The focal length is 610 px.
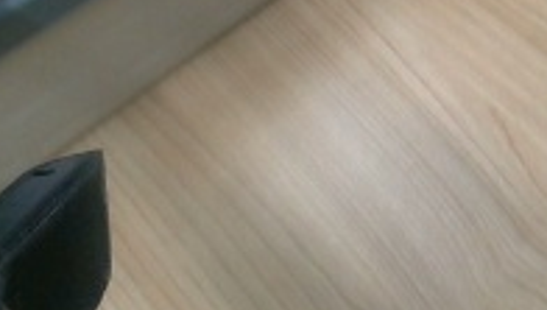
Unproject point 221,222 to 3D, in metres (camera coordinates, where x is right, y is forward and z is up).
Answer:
(-0.020, 0.231, -0.026)

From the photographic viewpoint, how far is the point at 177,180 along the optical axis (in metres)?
0.239

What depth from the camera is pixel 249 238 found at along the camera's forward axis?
0.228 m

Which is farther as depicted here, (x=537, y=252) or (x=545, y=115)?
(x=545, y=115)

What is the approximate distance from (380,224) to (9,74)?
0.454 feet

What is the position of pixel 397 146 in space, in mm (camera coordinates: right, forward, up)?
(50, 242, 3)

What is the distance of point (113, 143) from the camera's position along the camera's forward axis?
0.809 feet

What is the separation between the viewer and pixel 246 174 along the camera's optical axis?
23.9 cm

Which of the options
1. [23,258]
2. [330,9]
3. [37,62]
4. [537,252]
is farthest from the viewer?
[330,9]

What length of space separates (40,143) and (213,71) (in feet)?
0.252

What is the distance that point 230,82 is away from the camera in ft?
0.846

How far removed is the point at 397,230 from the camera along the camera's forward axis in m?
0.228

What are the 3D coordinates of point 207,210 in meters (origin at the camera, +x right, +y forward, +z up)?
(-0.025, 0.233, -0.021)

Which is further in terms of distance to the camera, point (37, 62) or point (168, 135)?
point (168, 135)

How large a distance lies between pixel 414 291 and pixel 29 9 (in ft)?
0.514

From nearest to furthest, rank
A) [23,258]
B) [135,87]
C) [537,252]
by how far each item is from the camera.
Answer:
[23,258], [537,252], [135,87]

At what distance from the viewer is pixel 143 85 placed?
0.815 feet

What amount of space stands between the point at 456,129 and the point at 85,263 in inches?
7.49

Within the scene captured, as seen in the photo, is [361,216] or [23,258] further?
[361,216]

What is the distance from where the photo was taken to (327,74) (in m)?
0.258

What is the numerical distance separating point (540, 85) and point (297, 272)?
12.9 centimetres

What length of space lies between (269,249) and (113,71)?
8.8 cm

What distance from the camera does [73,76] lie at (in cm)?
21.1
